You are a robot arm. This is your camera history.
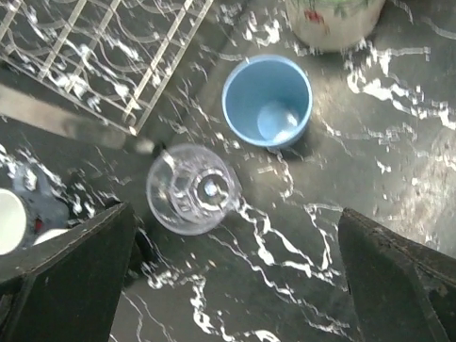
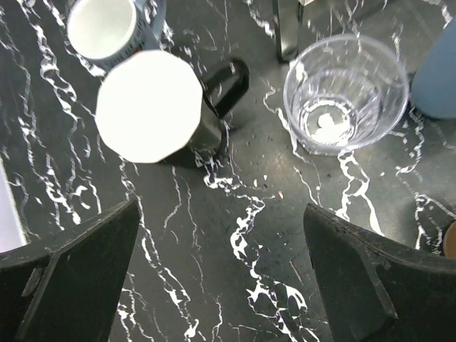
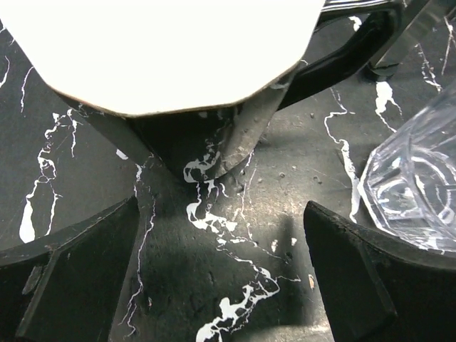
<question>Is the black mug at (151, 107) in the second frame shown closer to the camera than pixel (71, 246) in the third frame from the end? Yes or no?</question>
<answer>no</answer>
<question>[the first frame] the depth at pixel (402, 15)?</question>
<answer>15.5 in</answer>
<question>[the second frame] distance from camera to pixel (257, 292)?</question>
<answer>11.1 in</answer>
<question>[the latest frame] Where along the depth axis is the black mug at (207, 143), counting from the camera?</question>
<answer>3.5 in</answer>
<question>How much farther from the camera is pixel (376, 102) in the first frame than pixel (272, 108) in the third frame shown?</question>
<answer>12.1 in</answer>
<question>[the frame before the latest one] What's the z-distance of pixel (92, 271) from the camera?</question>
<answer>3.9 in</answer>
